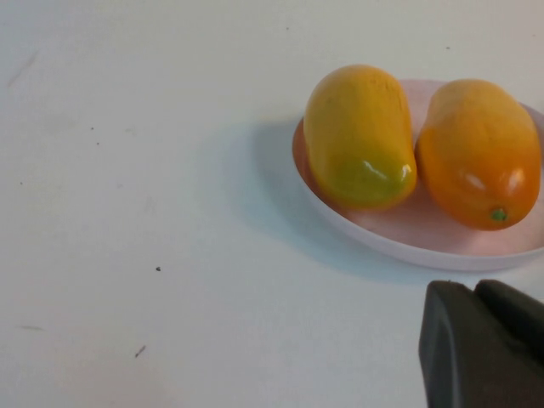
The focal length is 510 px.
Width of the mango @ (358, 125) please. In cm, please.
6cm.

